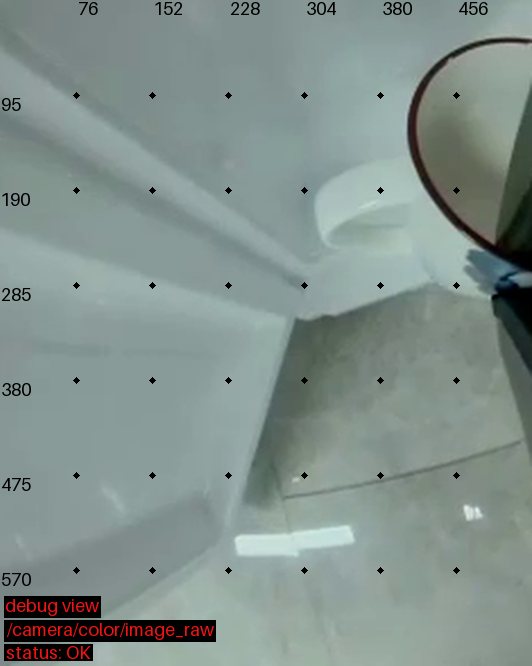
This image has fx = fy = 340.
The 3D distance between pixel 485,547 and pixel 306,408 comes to 0.250 meters.
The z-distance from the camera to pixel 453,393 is 0.323 meters.
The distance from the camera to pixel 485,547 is 0.296 meters.
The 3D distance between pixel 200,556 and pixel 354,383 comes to 0.237 meters.
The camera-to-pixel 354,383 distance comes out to 0.372 meters.
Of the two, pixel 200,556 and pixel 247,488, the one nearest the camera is pixel 200,556.
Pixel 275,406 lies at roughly 0.415 meters from the camera.
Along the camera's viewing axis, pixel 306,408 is 0.396 meters out.
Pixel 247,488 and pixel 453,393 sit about 0.272 meters from each other.
